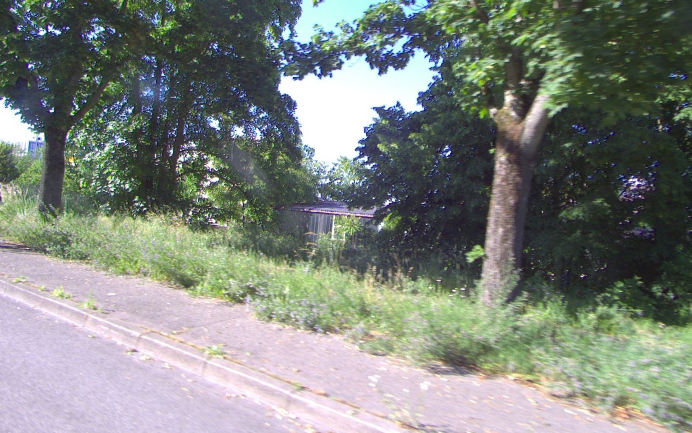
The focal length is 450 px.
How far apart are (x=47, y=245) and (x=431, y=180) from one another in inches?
367

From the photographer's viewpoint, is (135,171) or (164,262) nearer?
(164,262)

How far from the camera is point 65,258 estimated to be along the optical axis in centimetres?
847

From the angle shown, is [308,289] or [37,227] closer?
[308,289]

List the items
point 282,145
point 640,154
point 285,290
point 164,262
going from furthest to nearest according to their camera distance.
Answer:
point 282,145, point 640,154, point 164,262, point 285,290

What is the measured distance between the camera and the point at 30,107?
37.6 ft

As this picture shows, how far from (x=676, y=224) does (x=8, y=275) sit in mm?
13913

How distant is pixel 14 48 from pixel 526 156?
10081 millimetres

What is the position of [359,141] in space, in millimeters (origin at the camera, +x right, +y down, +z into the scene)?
(508, -2638, 16628)

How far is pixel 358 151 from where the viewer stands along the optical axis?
16.5 m

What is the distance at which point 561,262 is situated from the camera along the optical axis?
1210 cm

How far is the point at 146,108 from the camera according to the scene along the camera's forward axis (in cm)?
1890

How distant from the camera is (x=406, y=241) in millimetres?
15142

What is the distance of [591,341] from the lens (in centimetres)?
579

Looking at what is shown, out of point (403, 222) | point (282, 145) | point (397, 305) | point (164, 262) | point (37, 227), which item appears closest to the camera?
point (397, 305)

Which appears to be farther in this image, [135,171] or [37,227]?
[135,171]

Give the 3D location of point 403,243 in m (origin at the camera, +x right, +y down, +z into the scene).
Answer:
(2.03, 0.94, 15.98)

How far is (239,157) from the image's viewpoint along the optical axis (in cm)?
1641

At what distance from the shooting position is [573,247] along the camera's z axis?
35.3 ft

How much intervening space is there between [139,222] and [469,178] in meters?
10.8

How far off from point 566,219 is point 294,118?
9732 mm

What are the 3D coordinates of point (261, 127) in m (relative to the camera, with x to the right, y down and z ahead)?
(-2.80, -2.86, 15.15)

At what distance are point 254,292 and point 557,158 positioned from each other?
8.79 meters
